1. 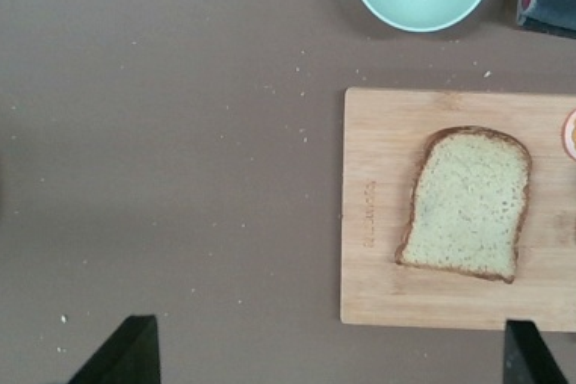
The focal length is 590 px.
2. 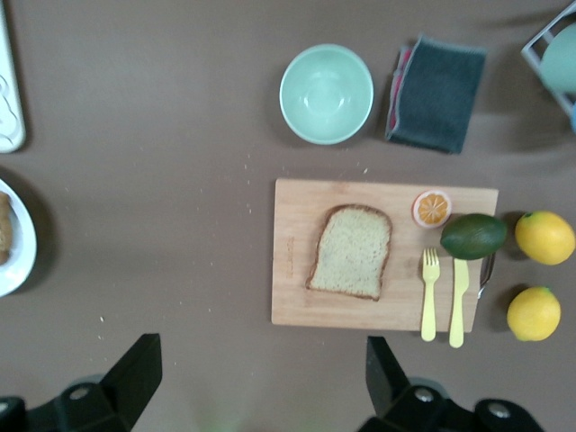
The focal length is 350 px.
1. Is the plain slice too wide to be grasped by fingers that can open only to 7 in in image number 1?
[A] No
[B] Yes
A
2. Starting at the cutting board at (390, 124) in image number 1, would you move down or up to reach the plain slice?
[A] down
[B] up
A
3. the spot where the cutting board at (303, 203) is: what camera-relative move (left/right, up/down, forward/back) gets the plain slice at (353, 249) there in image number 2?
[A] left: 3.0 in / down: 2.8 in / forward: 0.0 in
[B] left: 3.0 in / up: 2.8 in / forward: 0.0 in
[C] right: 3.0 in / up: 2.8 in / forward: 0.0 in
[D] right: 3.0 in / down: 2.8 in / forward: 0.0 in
B
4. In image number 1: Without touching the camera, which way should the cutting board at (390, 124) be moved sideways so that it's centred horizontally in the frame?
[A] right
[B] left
B
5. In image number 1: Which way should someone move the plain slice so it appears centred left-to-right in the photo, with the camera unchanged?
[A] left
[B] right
A
